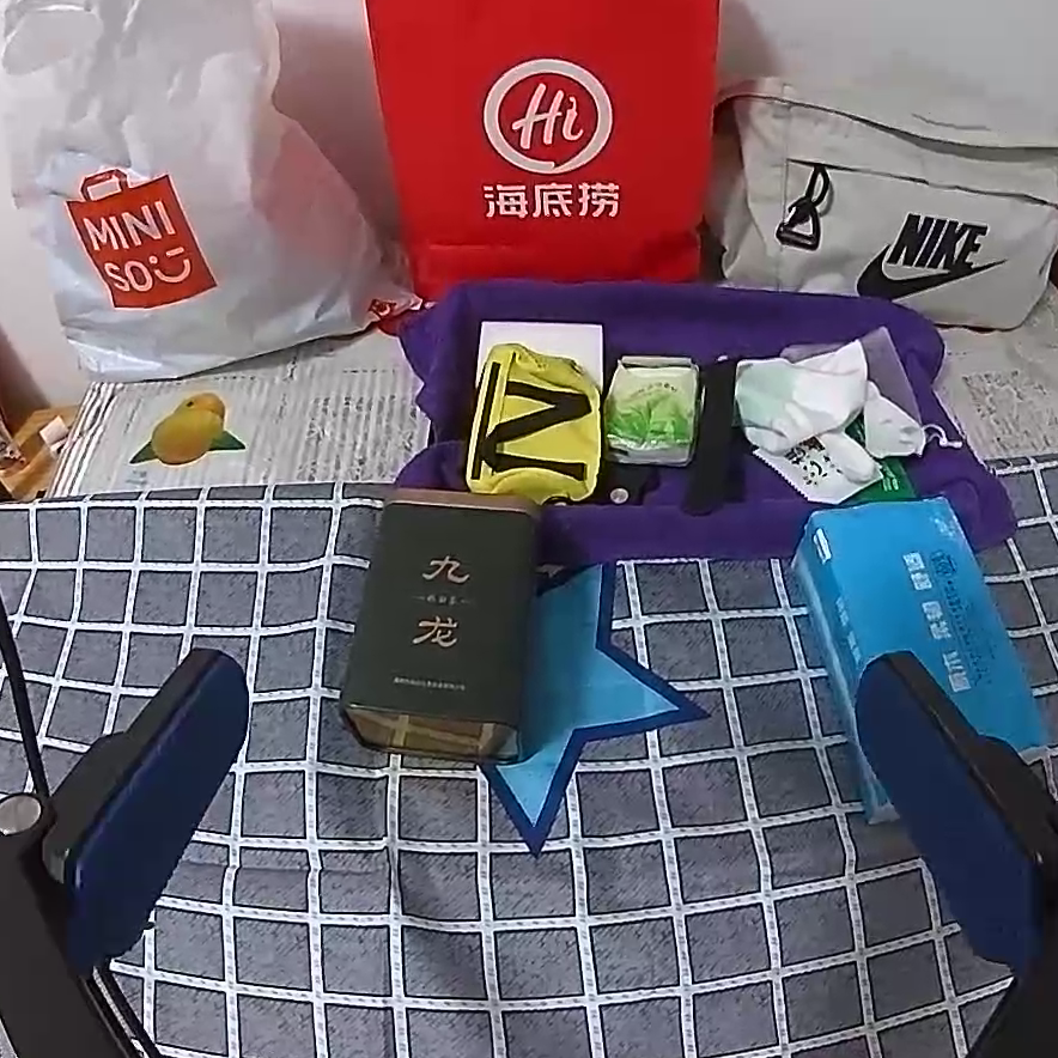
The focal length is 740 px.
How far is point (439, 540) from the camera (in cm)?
34.8
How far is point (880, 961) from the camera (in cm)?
25.6
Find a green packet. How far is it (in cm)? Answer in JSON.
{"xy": [656, 413], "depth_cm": 43.4}
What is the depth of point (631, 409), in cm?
44.7
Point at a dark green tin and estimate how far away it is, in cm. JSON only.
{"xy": [447, 622], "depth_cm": 31.8}
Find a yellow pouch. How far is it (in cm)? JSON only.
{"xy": [536, 431], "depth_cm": 42.5}
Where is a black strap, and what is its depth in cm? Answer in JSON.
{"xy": [716, 437], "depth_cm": 42.7}
